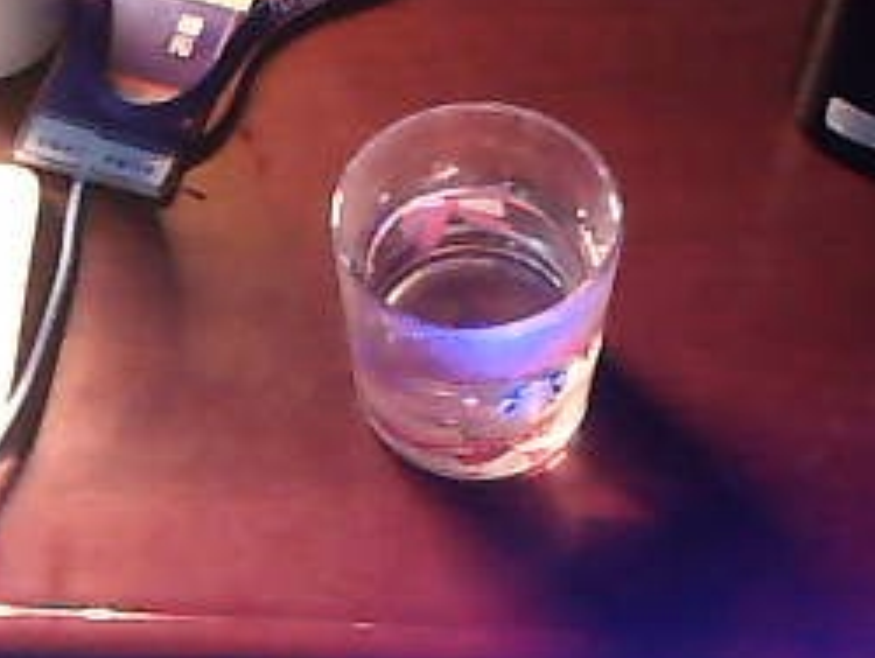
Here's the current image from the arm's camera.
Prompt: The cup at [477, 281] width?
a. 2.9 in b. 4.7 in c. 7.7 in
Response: a.

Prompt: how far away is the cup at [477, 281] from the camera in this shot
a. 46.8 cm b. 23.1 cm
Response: a.

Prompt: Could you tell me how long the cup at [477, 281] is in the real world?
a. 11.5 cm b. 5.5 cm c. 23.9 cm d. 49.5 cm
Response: a.

